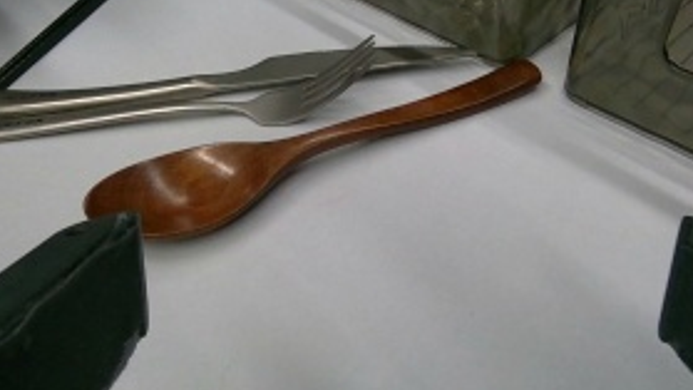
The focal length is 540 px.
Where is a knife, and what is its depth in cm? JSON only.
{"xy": [286, 70], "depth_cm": 24.6}
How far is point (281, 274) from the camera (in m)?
0.18
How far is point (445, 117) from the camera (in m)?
0.22
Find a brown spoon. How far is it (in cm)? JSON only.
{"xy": [187, 190], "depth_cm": 19.5}
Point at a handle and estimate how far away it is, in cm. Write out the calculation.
Position in the image: (510, 80)
Edge pixels: (297, 154), (537, 72)
Size in the image = √((537 − 297)² + (154 − 72)²) = 254 px
Real size ≈ 10.5 cm
Distance = focal length × real size / size in the image = 540 × 10.5 / 254 = 22.3 cm
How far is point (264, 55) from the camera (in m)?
0.27
